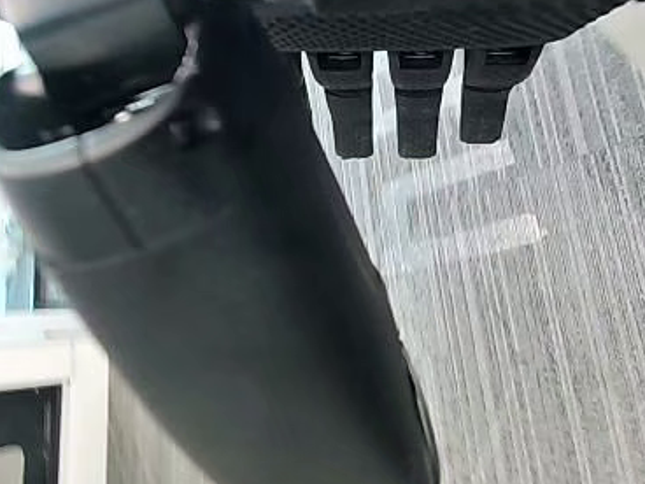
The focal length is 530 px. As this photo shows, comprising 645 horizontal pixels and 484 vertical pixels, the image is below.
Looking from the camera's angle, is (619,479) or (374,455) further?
(619,479)

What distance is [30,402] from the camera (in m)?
1.428

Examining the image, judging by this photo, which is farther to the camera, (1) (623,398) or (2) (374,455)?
(1) (623,398)

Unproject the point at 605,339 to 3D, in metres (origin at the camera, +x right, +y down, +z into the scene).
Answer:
(0.373, 0.129, 0.678)

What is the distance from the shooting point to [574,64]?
0.726 metres

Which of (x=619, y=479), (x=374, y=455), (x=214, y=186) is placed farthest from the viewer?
(x=619, y=479)

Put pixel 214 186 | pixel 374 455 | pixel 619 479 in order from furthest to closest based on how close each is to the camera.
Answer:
pixel 619 479 > pixel 374 455 > pixel 214 186

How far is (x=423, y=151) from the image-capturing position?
0.178m

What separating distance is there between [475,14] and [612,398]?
729 millimetres

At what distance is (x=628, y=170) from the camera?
66.4cm

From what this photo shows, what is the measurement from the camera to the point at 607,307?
0.679m

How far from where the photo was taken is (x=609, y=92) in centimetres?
68.6

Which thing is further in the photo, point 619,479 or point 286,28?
point 619,479

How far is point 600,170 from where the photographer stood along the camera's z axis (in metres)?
0.692

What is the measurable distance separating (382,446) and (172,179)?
0.155 ft

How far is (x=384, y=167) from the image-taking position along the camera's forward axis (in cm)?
99.9

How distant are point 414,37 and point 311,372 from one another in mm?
57

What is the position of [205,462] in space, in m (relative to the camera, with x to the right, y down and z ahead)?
(-0.015, 0.028, 0.072)

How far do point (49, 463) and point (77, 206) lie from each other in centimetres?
160.4

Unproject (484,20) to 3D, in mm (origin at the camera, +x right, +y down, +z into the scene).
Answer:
(25, -34, 77)

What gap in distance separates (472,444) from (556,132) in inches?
19.38

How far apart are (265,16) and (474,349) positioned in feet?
2.709

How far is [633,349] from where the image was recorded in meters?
0.652
